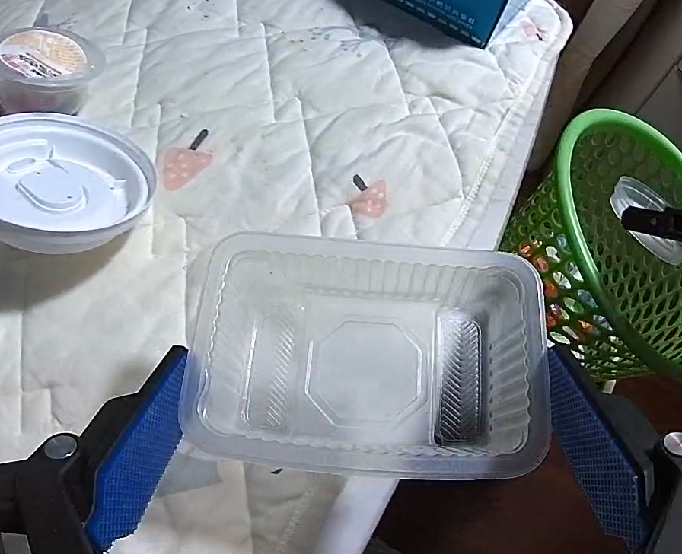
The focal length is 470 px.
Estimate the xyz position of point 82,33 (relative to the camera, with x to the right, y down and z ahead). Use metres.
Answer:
(-0.177, -0.156, 0.249)

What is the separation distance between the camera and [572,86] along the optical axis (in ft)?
2.609

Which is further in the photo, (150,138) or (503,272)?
(150,138)

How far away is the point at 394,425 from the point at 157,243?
13.3 cm

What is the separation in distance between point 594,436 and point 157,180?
0.666 ft

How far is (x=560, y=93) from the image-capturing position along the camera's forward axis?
784 mm

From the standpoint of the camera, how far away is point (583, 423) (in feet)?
0.284

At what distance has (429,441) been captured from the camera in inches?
4.63

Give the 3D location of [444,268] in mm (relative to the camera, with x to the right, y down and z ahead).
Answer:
(28, -2, 123)

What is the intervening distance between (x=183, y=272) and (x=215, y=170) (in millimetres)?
55

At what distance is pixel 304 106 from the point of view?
244 mm

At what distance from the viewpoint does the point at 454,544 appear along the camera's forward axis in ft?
2.239

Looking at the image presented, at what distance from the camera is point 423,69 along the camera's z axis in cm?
27.0

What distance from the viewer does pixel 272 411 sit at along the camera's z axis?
124 mm

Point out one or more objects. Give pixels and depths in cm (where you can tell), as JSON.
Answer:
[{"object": "white lid", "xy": [55, 181], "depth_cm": 17.9}, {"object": "small sealed cup", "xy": [43, 76], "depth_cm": 18.5}, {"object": "quilted bed", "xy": [290, 71], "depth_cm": 25.5}, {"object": "clear plastic tray", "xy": [367, 354]}]

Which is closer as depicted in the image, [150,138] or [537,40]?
[150,138]

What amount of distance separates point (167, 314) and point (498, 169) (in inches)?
7.36

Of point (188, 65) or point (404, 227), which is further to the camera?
point (188, 65)
